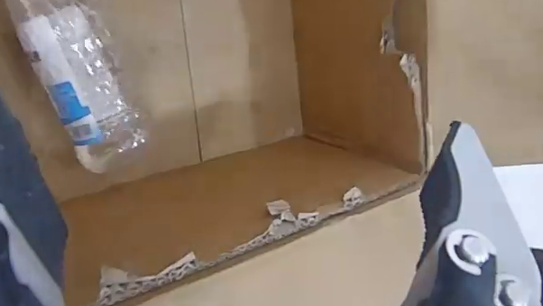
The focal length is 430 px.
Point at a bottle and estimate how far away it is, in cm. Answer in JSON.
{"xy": [64, 40], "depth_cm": 28.8}
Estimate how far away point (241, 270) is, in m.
0.243
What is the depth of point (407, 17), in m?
0.305
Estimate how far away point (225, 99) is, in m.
0.411
